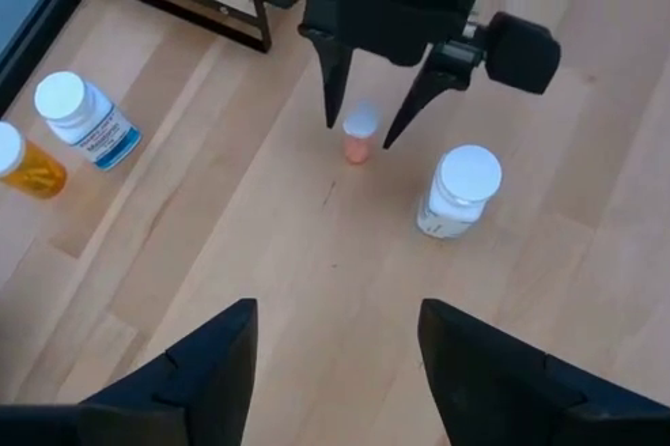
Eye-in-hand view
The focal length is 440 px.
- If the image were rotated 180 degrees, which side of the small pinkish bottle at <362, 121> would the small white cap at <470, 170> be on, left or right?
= left
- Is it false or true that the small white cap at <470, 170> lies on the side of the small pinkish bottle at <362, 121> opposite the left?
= true
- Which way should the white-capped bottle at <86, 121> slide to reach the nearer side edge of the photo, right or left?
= left
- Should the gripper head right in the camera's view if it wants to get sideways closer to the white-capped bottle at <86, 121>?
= no
